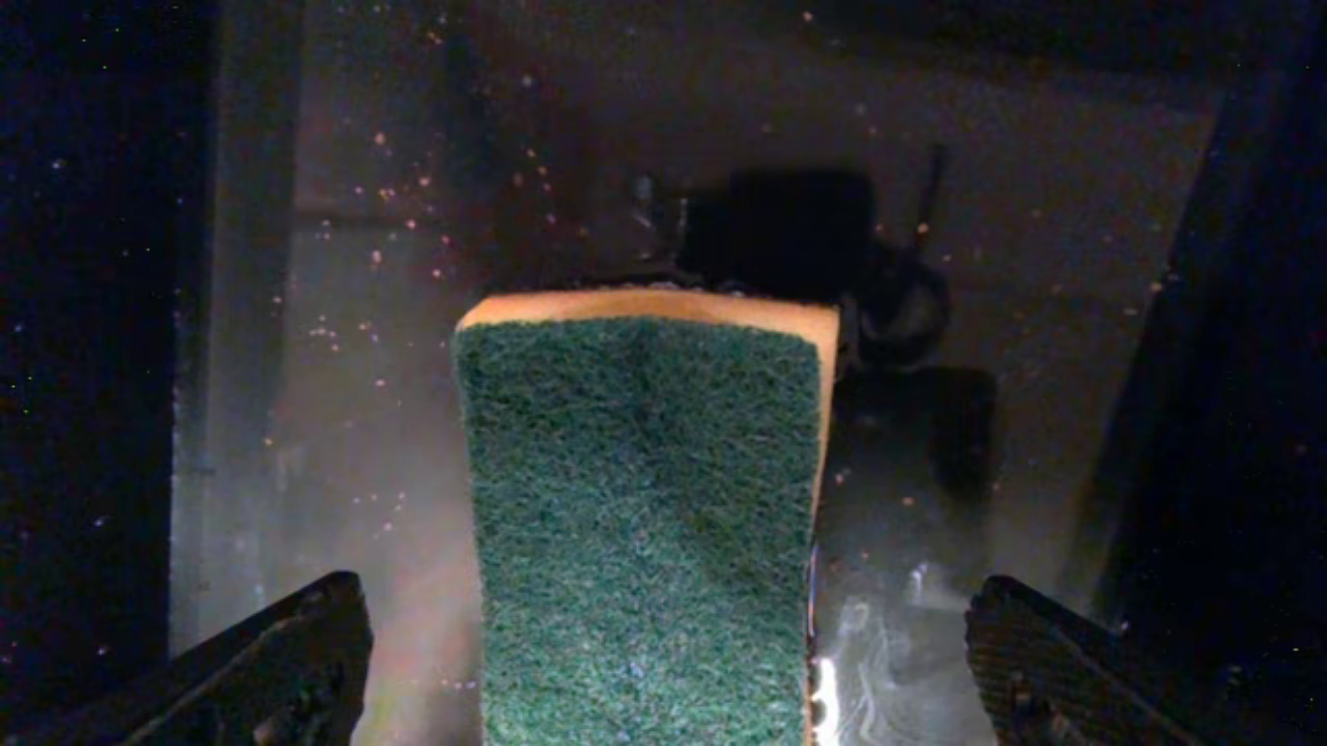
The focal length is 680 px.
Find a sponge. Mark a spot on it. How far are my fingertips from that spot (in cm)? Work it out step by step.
Where the fingertips would meet: pixel (662, 612), depth ≈ 9.5 cm
Sponge: pixel (647, 392), depth ≈ 9.3 cm
Ahead = object depth - fingertip depth = 9.3 - 9.5 = -0.2 cm
Right of the fingertips ≈ -0.2 cm
Down from the fingertips ≈ -3.1 cm
Distance = √(ahead² + right² + down²) = √((-0.2)² + (-0.2)² + (-3.1)²) = 3.1 cm
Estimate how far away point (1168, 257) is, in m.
0.102
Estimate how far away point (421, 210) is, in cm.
11.6
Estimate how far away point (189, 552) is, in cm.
13.5
